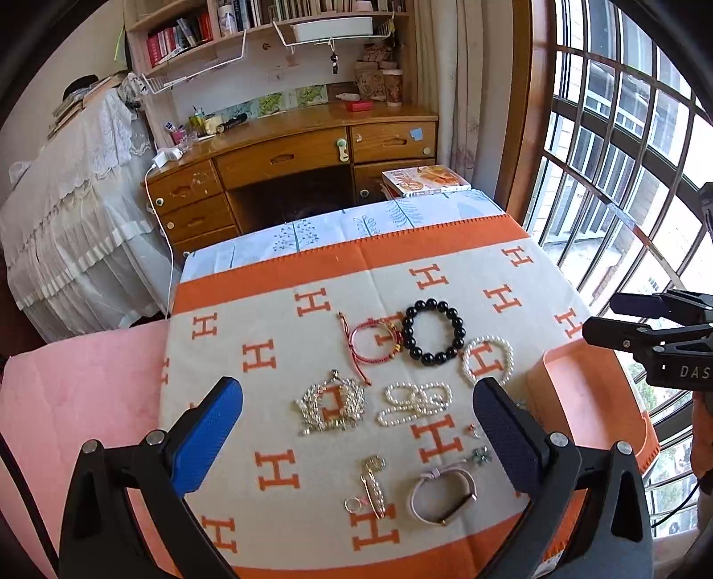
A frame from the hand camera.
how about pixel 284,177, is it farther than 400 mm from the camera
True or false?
True.
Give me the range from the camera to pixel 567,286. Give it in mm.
About 355 mm.
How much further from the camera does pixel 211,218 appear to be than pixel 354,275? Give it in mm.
About 562 mm.
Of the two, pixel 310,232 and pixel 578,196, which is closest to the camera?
Pixel 310,232.
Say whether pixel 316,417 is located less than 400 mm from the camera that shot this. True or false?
True.
